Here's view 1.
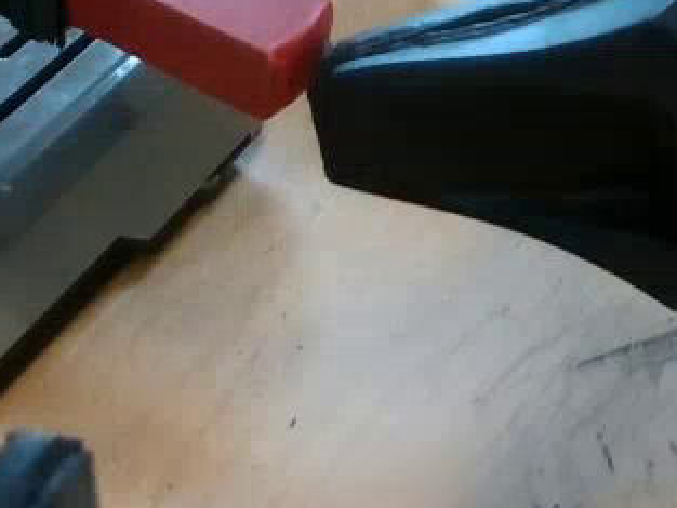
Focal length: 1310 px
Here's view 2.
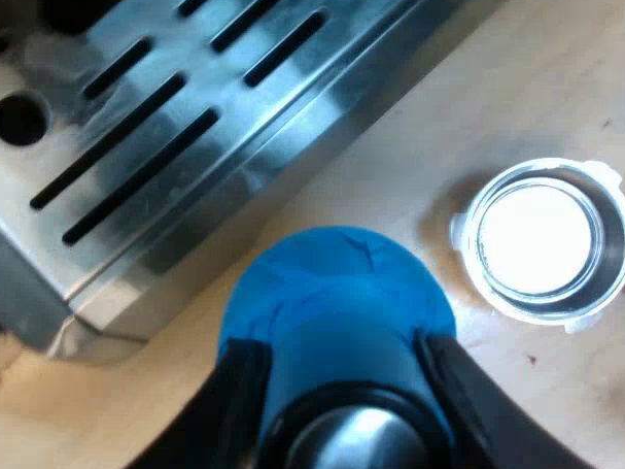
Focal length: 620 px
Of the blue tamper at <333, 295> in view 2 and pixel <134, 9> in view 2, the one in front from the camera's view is the blue tamper at <333, 295> in view 2.
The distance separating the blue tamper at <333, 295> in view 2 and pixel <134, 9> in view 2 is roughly 14.4cm.
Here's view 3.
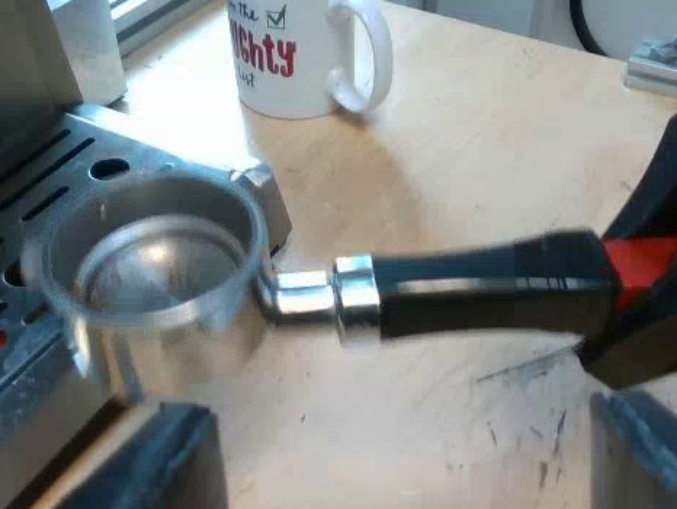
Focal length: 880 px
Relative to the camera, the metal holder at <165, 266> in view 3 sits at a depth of 28.2cm.
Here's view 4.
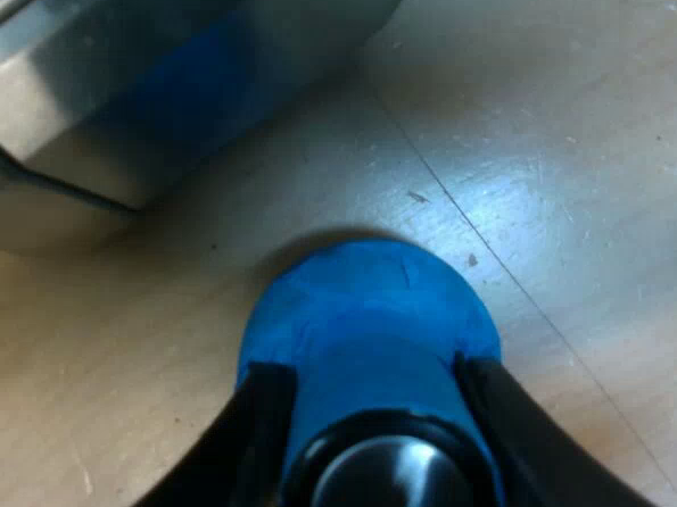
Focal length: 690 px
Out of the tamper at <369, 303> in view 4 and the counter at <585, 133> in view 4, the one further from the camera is the counter.
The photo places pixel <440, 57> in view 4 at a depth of 14.4cm.
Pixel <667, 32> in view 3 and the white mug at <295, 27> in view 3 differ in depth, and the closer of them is the white mug at <295, 27> in view 3.
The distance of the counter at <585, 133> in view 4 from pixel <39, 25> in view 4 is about 10.7cm.
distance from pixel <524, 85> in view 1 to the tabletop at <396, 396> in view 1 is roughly 18.4cm
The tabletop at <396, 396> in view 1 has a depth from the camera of 36.5cm.
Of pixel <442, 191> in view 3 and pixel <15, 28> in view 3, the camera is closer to pixel <15, 28> in view 3.
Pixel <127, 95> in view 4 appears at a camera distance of 9.6cm.
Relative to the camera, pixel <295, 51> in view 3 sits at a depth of 55.1cm.
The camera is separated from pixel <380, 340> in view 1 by 38.0cm.
